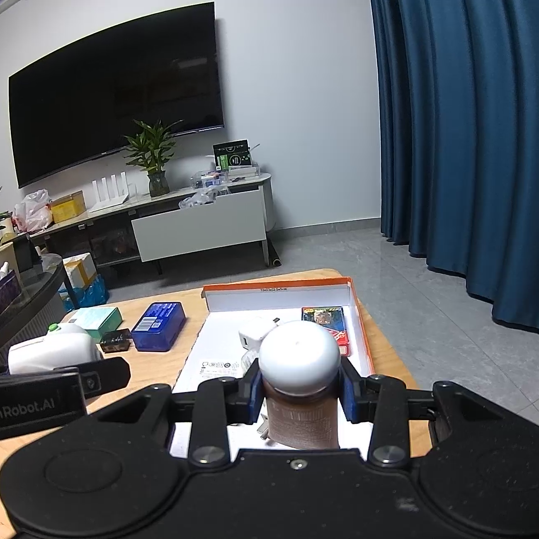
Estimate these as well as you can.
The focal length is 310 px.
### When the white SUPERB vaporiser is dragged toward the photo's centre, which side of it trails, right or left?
Left

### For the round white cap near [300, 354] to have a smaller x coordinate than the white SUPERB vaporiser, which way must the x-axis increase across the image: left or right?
Left

